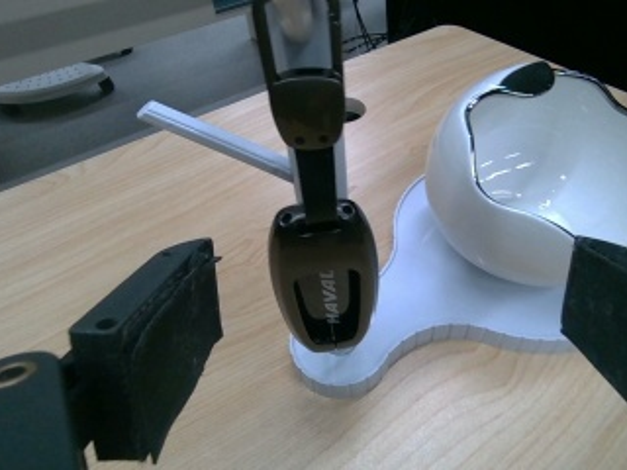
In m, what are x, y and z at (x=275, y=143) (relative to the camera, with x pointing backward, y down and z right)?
(-0.401, -0.085, -0.035)

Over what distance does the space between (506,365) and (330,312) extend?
12.8cm

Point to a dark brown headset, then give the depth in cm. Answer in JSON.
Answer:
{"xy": [322, 265], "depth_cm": 15.2}

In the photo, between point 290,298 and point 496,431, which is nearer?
point 290,298

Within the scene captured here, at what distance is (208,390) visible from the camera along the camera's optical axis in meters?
0.243

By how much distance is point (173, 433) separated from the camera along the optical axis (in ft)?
0.751

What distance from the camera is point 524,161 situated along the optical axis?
280 millimetres

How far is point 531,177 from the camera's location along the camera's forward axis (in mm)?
282

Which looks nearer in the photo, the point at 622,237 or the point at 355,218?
the point at 355,218

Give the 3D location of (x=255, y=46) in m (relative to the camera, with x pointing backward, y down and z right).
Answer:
(-1.908, -0.840, -0.253)

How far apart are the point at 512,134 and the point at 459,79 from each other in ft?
0.700

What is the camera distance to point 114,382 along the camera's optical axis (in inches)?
2.58

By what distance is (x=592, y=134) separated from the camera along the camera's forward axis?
0.841 feet

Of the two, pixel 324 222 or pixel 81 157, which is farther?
pixel 81 157

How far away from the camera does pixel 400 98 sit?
43.6 centimetres

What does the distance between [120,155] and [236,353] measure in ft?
0.806

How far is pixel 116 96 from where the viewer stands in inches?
66.41

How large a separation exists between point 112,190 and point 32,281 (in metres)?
0.096
